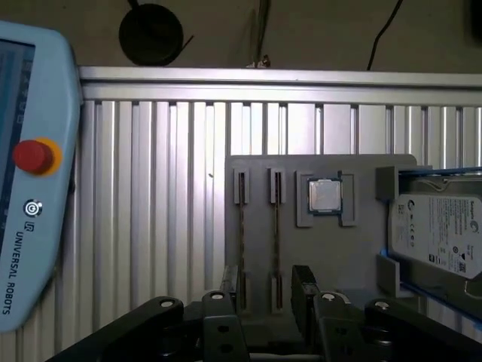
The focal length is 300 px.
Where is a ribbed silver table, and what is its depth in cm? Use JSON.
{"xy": [151, 189], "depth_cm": 31.7}
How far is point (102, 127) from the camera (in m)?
0.315
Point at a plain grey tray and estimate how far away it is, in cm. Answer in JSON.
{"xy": [354, 257], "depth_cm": 31.6}
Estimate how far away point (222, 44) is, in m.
1.143
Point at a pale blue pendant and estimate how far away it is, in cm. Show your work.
Location: (53, 113)
Endpoints: (41, 28), (41, 294)
Apparent size = 294 - 28 = 266 px
Actual size ~ 25.6 cm
Depth = focal length * actual size / apparent size = 300 * 25.6 / 266 = 28.9 cm
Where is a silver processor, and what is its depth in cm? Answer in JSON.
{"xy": [324, 194], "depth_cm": 30.4}
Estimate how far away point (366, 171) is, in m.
0.317
